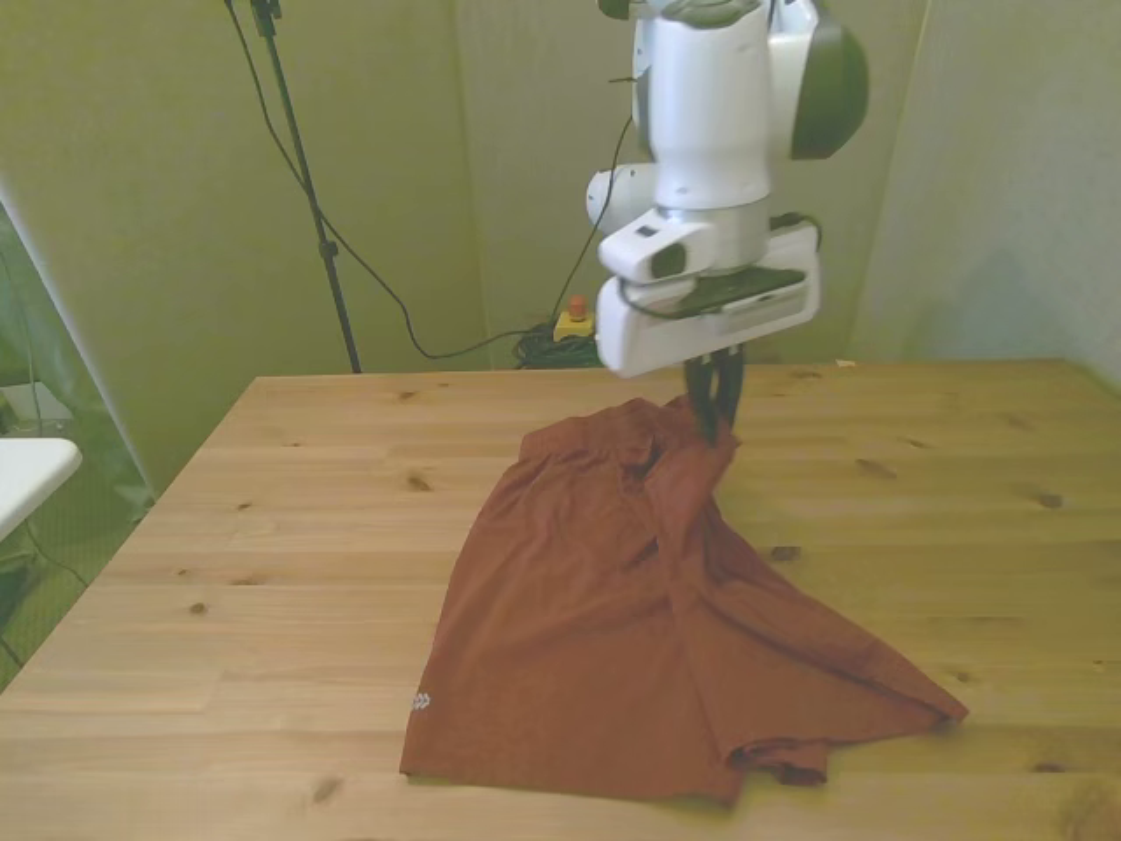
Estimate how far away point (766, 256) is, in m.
0.55
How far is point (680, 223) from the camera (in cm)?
49.9
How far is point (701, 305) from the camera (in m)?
0.55
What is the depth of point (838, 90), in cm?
50.7
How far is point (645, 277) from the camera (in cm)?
49.9
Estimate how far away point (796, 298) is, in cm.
57.9
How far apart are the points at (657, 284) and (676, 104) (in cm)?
12.3
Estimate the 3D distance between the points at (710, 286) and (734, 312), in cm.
4.5
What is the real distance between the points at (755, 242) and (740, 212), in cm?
3.1
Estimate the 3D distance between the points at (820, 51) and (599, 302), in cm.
24.6
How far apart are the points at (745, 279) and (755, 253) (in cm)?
3.9
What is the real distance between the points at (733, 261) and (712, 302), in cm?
4.9
